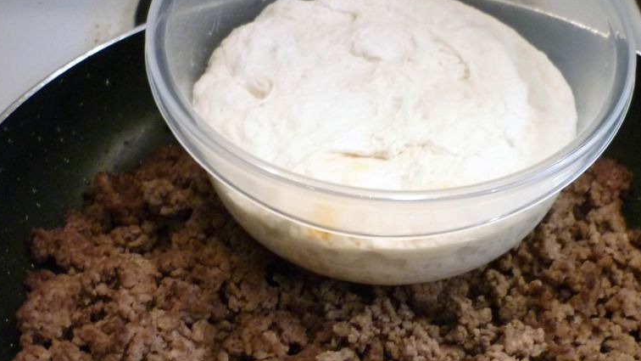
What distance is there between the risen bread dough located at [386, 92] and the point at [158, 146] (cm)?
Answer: 10 cm
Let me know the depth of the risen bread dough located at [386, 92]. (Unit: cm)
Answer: 34 cm
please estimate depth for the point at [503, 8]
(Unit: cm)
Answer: 39 cm
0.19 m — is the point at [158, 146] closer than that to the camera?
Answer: no
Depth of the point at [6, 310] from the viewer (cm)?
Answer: 33 cm
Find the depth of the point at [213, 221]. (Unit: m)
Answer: 0.35 m
